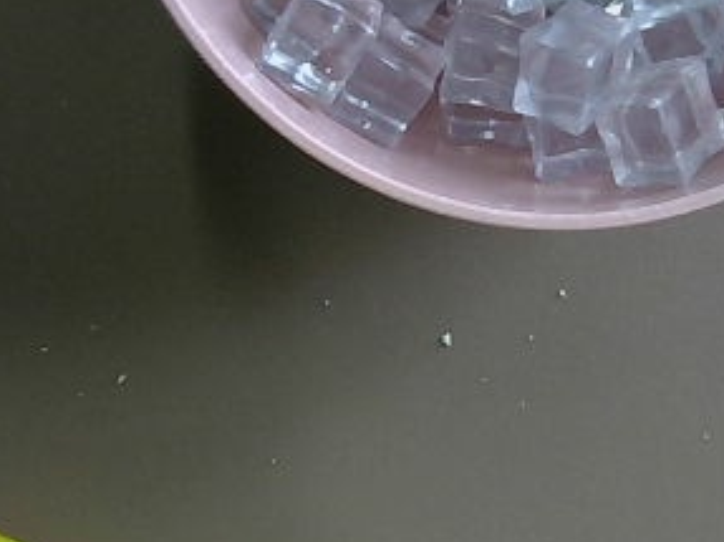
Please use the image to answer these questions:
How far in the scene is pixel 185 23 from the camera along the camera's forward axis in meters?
0.256

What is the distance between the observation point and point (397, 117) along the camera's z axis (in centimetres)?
29.2

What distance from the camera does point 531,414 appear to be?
35.2 cm

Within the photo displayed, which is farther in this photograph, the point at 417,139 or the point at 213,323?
the point at 213,323

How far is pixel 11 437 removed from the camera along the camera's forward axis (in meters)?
0.361

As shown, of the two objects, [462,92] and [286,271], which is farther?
[286,271]

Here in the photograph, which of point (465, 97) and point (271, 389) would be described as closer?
point (465, 97)

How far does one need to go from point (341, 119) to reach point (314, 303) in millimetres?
82

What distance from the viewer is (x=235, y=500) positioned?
358 mm

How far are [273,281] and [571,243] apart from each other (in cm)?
9.1

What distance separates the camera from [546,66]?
27.4cm

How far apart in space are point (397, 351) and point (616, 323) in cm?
6.7

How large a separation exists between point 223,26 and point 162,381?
127 mm

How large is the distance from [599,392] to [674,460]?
32mm

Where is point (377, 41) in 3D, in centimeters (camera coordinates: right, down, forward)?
(0.4, -5.6, 29.0)

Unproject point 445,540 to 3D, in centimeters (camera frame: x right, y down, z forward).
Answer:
(2.6, 8.3, 35.4)

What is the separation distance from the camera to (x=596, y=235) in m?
0.349

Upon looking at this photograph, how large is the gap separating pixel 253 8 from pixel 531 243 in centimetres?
11.3

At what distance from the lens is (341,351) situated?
35.5 centimetres

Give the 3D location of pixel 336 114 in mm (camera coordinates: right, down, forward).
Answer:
(-6, -38, 288)

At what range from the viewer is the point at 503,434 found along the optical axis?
13.87 inches
